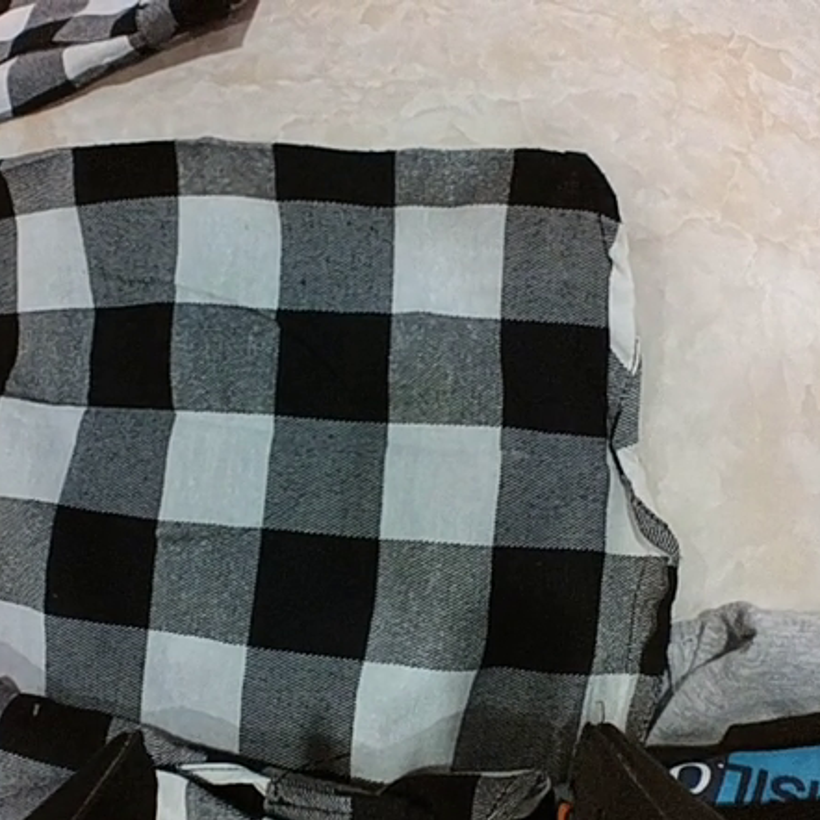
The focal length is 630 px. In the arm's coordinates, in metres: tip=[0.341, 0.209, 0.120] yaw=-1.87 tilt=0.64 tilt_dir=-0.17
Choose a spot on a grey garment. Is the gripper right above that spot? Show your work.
Grey garment: pixel (748, 663)
Spot straight below the gripper: (393, 673)
Offset right in the image: about 0.105 m
Offset up in the image: about -0.001 m
Image right, in the arm's axes = (cos(yaw), sin(yaw)) = (cos(-1.87), sin(-1.87)) = (-0.295, -0.956)
Image up, in the arm's axes = (-sin(yaw), cos(yaw)) = (0.956, -0.295)
Move = offset right * image right + offset up * image up = 0.105 * (-0.295, -0.956) + (-0.001) * (0.956, -0.295) = (-0.032, -0.100) m
Target = tip + move = (0.341, 0.209) + (-0.032, -0.100) = (0.309, 0.109) m
Length of the move = sqrt((-0.032)^2 + (-0.100)^2) = 0.105 m
Lined up (within 0.02 m)? 0.105 >= 0.02, so no
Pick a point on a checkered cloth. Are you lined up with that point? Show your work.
Checkered cloth: pixel (229, 446)
Spot straight below the gripper: (393, 673)
Offset right in the image: about -0.055 m
Offset up in the image: about 0.076 m
Image right, in the arm's axes = (cos(yaw), sin(yaw)) = (cos(-1.87), sin(-1.87)) = (-0.295, -0.956)
Image up, in the arm's axes = (-sin(yaw), cos(yaw)) = (0.956, -0.295)
Move = offset right * image right + offset up * image up = -0.055 * (-0.295, -0.956) + 0.076 * (0.956, -0.295) = (0.089, 0.030) m
Target = tip + move = (0.341, 0.209) + (0.089, 0.030) = (0.430, 0.239) m
Length of the move = sqrt(0.089^2 + 0.030^2) = 0.094 m
Lined up (within 0.02 m)? 0.094 >= 0.02, so no
